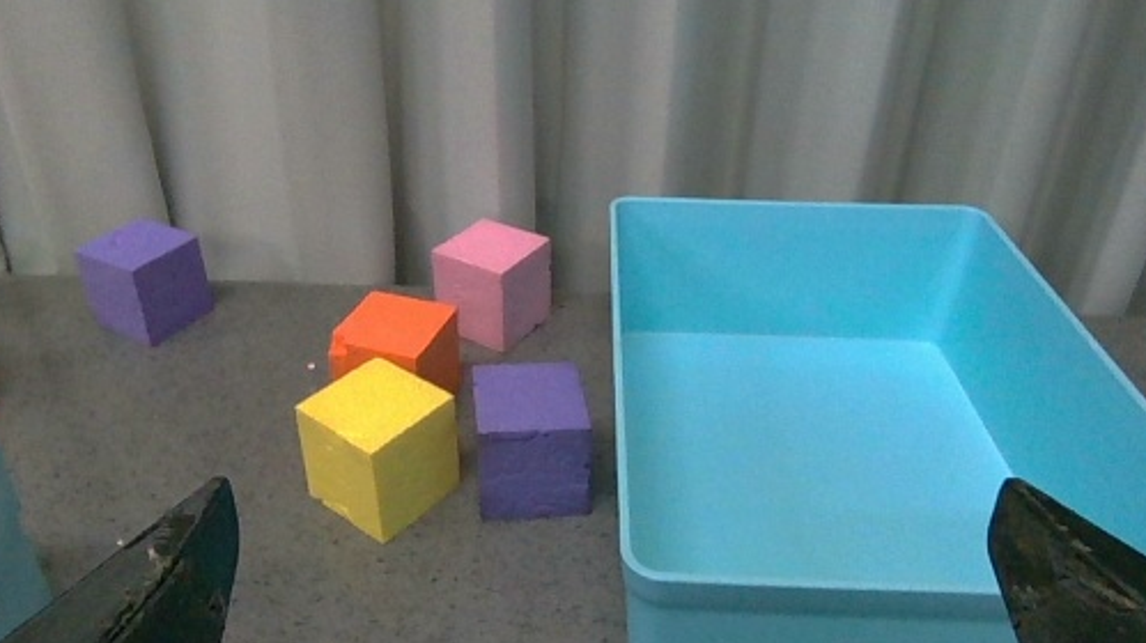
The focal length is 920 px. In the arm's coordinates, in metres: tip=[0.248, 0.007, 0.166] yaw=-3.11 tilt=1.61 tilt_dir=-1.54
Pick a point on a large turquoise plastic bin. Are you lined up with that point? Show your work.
Large turquoise plastic bin: at (864, 504)
Where the gripper would land, going straight down: below the picture
Offset right in the picture ≈ 0.171 m
Offset up in the picture ≈ 0.306 m
Picture right, in the arm's axes = (cos(yaw), sin(yaw)) = (cos(-3.11), sin(-3.11)) = (-1.000, -0.032)
Picture up, in the arm's axes = (-sin(yaw), cos(yaw)) = (0.032, -1.000)
Move = offset right × picture right + offset up × picture up = 0.171 × (-1.000, -0.032) + 0.306 × (0.032, -1.000) = (-0.161, -0.311) m
New position = tip + move = (0.248, 0.007) + (-0.161, -0.311) = (0.087, -0.304) m
Distance to move = √((-0.161)² + (-0.311)²) = 0.350 m
Lined up (within 0.02 m)? 0.350 ≥ 0.02, so no
